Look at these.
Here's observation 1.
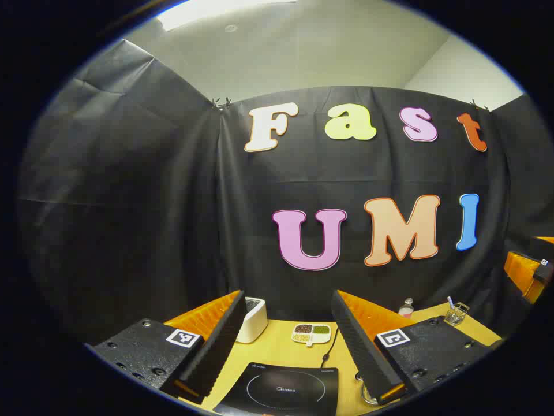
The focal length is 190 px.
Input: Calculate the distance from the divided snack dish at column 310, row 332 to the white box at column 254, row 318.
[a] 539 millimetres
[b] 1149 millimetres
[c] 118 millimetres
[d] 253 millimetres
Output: d
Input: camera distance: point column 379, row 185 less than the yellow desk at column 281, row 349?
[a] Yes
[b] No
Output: b
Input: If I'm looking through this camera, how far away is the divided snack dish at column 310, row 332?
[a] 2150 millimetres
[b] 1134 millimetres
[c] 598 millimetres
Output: c
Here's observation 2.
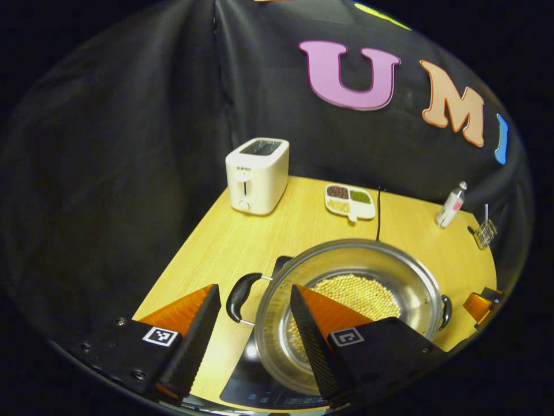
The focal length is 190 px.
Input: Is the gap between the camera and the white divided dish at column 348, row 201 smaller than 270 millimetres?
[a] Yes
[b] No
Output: b
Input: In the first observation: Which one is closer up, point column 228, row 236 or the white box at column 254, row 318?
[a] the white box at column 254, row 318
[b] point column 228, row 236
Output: a
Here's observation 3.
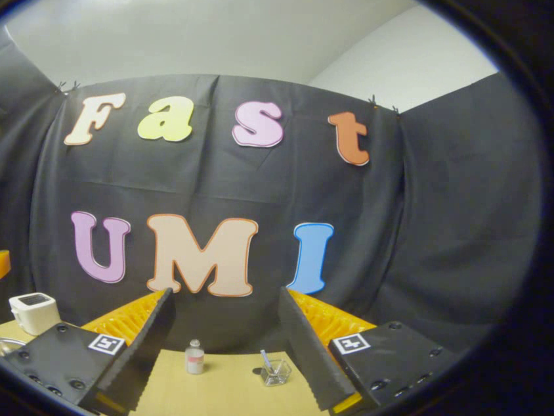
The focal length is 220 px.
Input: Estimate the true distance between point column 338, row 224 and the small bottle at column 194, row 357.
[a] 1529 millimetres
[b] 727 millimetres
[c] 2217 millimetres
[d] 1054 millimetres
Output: b
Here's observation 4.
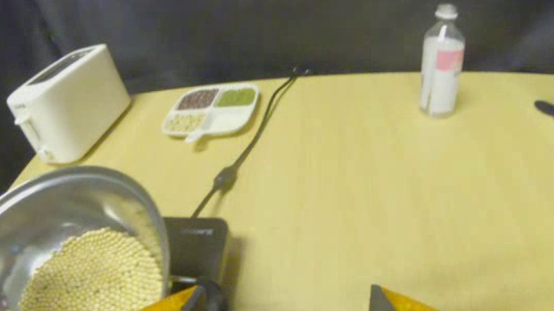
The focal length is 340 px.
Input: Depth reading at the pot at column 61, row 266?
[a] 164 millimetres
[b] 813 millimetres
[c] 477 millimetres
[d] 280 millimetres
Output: d
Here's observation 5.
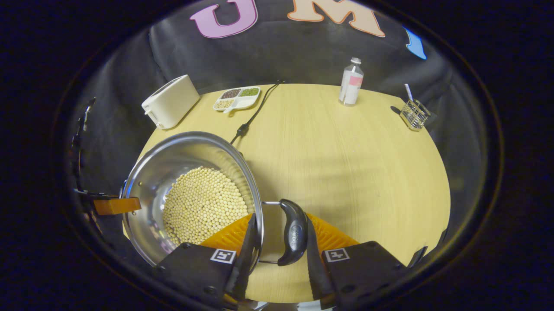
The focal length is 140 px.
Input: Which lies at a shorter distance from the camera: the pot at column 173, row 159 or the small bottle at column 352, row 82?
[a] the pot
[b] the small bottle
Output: a
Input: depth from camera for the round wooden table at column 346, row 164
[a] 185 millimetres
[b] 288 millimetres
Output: b
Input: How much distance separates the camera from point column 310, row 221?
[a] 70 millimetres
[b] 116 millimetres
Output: b
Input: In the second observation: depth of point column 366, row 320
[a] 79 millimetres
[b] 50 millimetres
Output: a
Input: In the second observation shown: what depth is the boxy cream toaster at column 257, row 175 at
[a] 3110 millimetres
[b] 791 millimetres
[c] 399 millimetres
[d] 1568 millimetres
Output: c
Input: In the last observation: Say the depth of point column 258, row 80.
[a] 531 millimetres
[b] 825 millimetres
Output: a
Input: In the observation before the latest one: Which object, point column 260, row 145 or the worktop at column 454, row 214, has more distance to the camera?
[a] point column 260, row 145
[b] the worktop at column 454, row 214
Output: a
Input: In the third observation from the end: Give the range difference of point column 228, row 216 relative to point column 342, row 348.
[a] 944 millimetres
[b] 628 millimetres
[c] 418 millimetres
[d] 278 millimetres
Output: b
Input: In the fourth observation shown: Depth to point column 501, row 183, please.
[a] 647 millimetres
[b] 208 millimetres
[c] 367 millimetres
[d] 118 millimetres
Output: c
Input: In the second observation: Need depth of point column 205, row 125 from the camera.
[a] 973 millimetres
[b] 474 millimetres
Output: b
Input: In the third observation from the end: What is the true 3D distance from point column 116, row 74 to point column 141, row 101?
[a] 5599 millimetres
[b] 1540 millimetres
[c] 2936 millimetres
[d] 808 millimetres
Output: b
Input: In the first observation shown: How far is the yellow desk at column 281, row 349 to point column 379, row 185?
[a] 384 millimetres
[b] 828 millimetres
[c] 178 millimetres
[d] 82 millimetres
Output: b
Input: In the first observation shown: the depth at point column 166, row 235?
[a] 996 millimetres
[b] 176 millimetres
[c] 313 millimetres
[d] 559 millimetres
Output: d
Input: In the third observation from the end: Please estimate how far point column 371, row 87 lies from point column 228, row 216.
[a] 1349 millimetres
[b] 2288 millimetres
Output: a
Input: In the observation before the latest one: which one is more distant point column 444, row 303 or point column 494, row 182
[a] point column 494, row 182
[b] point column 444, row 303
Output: a
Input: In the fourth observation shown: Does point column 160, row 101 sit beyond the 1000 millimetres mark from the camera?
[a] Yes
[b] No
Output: b
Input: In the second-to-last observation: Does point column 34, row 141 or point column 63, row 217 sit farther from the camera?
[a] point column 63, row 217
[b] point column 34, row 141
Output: b
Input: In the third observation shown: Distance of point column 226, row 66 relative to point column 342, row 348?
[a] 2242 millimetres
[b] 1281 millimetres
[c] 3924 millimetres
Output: a
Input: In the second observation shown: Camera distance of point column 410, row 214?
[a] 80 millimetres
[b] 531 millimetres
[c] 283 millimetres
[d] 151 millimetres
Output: b
